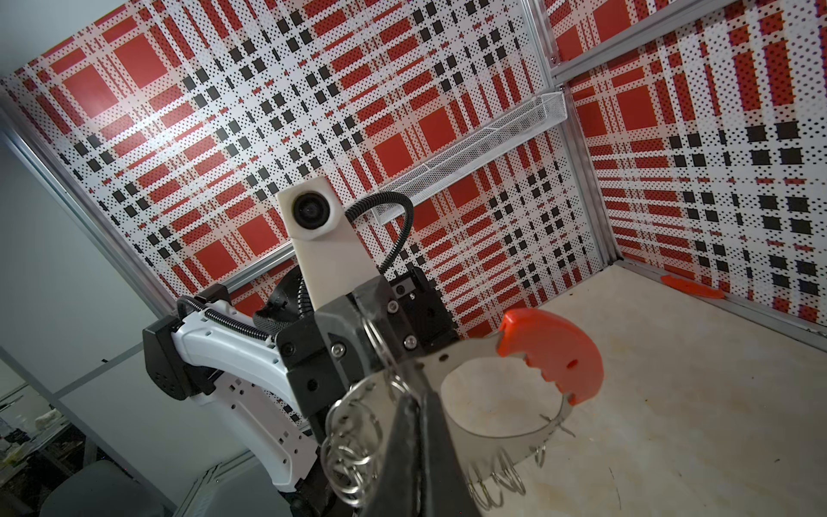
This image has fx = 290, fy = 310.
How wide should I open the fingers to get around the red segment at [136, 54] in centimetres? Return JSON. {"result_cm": 6.5}
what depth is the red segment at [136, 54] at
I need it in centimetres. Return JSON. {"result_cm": 56.8}
